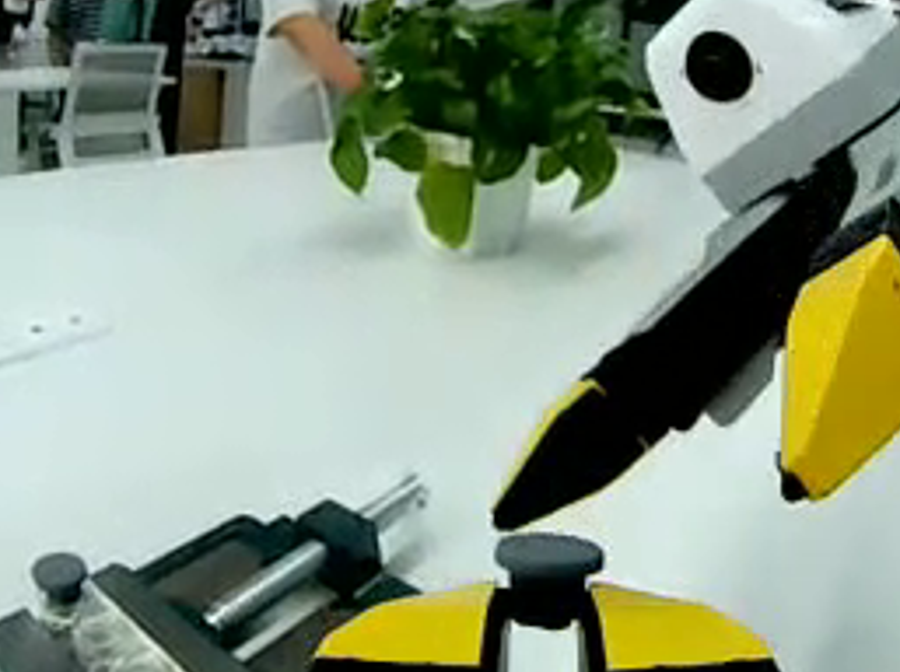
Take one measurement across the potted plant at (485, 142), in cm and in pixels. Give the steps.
True size ≈ 25.8 cm
Edge pixels: (484, 253), (488, 9)
Size in pixels = √((488 - 484)² + (253 - 9)²) = 244 px
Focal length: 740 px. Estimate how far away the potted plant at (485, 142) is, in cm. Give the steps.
Distance from the camera = focal length · true size / size in pixels = 740 · 25.8 / 244 = 78.2 cm
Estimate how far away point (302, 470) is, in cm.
37.2
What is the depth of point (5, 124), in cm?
225.8
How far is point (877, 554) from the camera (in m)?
0.35
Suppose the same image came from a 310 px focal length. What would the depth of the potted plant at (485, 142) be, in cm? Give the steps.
Distance from the camera = focal length · true size / size in pixels = 310 · 25.8 / 244 = 32.8 cm
